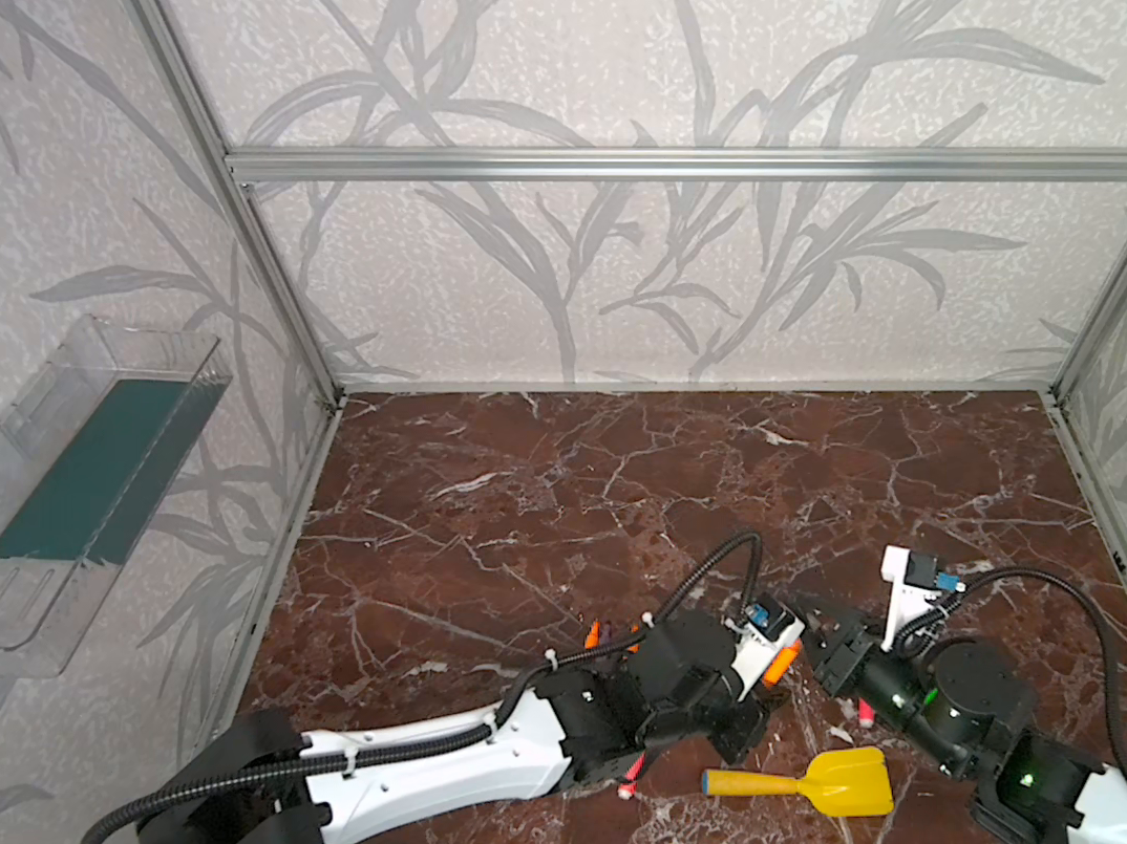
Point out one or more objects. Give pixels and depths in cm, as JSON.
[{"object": "yellow toy shovel", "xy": [841, 782], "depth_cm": 84.0}]
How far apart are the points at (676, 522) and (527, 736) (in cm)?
54.8
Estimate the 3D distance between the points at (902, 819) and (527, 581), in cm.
52.5
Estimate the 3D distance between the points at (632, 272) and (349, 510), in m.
0.526
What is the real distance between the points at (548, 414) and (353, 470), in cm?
29.9
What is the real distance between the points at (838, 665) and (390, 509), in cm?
69.7
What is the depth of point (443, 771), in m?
0.490
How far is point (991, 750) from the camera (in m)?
0.577
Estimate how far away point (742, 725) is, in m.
0.682
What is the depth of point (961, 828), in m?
0.819
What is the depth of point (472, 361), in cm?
124.1
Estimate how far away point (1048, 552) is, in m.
1.046
